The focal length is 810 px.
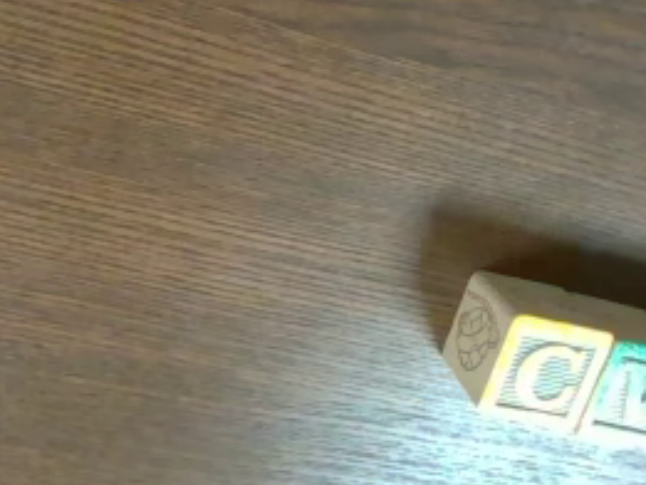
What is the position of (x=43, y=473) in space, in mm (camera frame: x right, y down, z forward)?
(-83, 68, 233)

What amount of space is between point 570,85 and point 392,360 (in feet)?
0.304

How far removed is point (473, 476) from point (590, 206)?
93 mm

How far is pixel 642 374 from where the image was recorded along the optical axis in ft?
0.729

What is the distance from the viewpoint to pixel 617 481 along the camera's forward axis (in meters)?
0.274

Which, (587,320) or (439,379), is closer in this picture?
(587,320)

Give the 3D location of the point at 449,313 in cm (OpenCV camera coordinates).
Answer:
(3.6, 2.0, 24.0)

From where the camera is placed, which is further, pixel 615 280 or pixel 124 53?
pixel 615 280

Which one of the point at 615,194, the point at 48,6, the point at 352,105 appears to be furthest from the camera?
the point at 615,194

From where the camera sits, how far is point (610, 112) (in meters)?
0.228

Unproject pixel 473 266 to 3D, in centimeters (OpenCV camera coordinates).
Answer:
(4.3, 0.7, 23.6)

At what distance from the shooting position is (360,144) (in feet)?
0.711

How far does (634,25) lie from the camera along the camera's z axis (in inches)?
8.69

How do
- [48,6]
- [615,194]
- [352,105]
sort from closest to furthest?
1. [48,6]
2. [352,105]
3. [615,194]

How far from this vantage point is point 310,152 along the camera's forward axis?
0.215 meters

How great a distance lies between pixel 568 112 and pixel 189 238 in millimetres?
110

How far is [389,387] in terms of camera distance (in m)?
0.245

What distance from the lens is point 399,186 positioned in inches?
8.79

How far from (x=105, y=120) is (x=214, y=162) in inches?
1.19

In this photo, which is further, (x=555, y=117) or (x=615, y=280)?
(x=615, y=280)

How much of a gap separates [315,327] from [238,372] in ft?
0.084

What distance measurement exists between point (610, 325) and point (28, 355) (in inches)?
6.29

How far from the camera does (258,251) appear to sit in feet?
0.728
